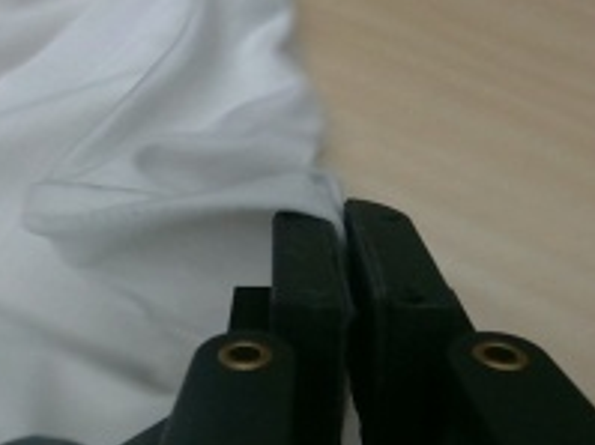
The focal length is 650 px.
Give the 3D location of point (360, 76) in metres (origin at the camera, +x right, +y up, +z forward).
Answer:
(0.018, 0.042, 0.184)

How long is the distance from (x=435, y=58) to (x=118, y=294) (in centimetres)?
11.3

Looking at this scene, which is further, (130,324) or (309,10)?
(309,10)

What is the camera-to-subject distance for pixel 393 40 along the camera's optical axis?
19.1 centimetres

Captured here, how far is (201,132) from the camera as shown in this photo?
16.8 cm

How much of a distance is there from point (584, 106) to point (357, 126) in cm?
6.9

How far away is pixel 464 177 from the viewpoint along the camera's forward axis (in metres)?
0.17

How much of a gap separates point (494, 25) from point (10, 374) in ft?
0.54

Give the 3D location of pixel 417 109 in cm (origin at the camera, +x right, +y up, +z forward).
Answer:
(3.3, 3.2, 18.2)

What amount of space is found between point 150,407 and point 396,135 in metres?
0.10

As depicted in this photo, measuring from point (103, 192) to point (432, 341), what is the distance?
0.326ft

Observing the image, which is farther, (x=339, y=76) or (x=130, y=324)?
(x=339, y=76)

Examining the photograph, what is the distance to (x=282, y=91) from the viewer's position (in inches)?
6.89

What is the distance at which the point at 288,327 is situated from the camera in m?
0.08

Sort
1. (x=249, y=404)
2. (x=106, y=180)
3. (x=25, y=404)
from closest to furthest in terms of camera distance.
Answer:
(x=249, y=404) < (x=25, y=404) < (x=106, y=180)

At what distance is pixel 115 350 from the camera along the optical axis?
0.14 m

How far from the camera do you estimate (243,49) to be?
180mm

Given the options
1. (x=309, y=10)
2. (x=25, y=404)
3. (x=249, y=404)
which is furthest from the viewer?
(x=309, y=10)

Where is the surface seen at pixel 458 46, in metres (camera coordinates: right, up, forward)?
(0.048, 0.052, 0.193)

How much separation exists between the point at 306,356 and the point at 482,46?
145 mm

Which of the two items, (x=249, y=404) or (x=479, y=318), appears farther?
(x=479, y=318)

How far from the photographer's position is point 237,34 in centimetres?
18.1

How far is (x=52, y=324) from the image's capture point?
0.14 metres
